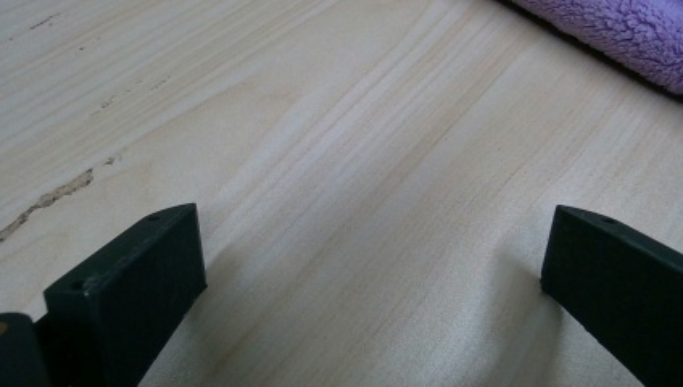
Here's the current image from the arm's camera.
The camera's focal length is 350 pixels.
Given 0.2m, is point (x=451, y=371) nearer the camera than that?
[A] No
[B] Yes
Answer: B
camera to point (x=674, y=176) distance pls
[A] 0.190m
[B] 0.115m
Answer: B
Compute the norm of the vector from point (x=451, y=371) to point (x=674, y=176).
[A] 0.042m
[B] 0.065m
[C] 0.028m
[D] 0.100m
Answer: D
